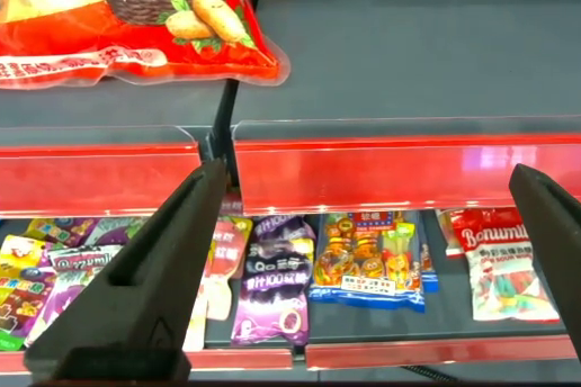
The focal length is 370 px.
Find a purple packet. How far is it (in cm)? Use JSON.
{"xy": [271, 312], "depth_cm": 48.1}
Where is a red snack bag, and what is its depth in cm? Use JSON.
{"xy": [146, 33], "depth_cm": 19.3}
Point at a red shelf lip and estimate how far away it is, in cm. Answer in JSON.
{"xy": [517, 348], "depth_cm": 47.8}
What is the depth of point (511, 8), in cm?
24.9
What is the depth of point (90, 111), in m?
0.17
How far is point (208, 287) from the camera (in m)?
0.50
